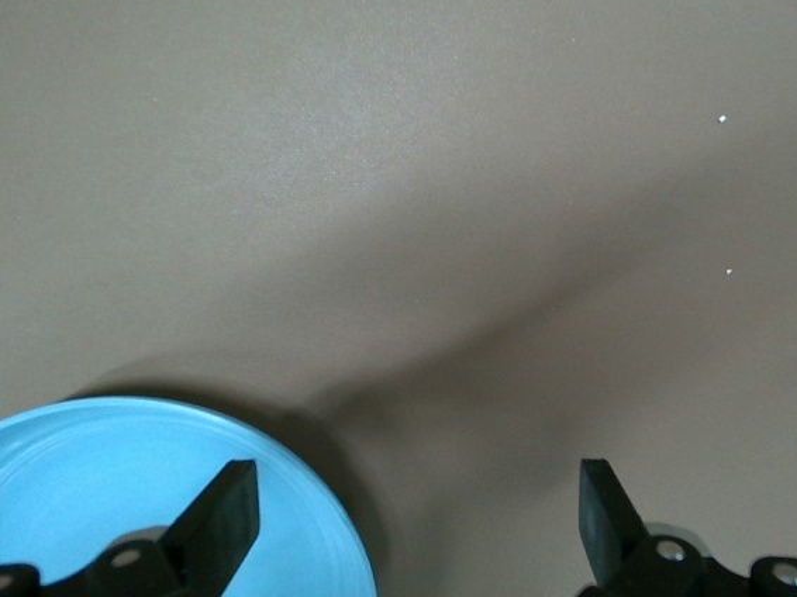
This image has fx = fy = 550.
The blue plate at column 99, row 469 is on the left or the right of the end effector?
Pretty sure it's left.
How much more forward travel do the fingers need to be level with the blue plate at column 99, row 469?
The blue plate at column 99, row 469 is 0.060 m ahead.
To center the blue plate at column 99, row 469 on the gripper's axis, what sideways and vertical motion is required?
Move 0.139 m left and 0.029 m down.
